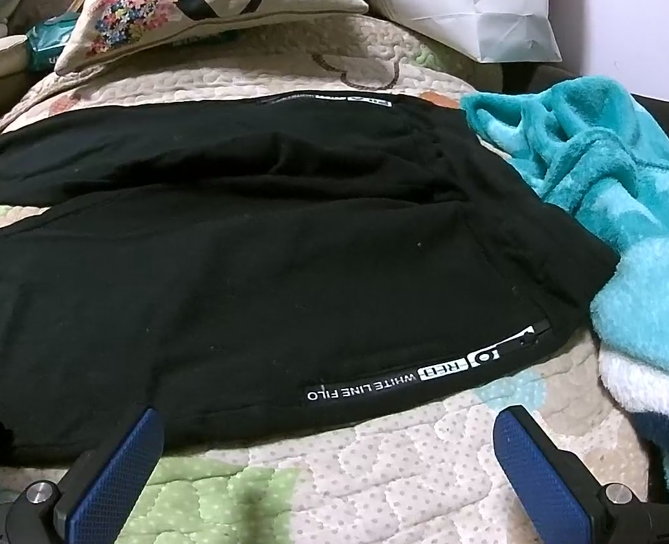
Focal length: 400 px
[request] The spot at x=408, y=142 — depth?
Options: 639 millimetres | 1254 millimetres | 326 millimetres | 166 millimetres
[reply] 326 millimetres
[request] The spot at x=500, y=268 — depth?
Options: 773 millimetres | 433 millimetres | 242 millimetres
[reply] 242 millimetres
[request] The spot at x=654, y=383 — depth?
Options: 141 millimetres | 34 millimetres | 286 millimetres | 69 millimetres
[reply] 141 millimetres
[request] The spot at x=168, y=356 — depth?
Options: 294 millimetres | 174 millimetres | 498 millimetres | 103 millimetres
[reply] 174 millimetres
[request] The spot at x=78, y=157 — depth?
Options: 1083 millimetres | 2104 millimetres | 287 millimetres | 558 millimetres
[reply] 287 millimetres
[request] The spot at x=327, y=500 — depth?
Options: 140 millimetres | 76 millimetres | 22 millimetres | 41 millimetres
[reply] 140 millimetres
